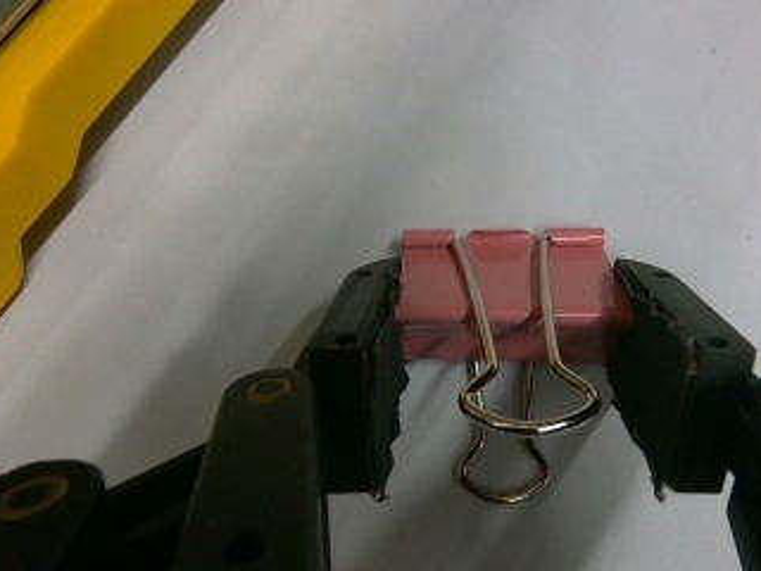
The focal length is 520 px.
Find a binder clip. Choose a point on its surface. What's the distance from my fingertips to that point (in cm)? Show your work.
Where the fingertips would meet: pixel (502, 320), depth ≈ 11.4 cm
Binder clip: pixel (512, 296), depth ≈ 8.6 cm
Forward = object depth - fingertip depth = 8.6 - 11.4 = -2.8 cm
Right of the fingertips ≈ -0.1 cm
Down from the fingertips ≈ -0.6 cm
Straight-line distance = sqrt(forward^2 + right^2 + down^2) = sqrt((-2.8)^2 + (-0.1)^2 + (-0.6)^2) = 2.9 cm
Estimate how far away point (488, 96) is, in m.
0.121
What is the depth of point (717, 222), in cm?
11.5
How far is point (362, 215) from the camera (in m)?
0.115
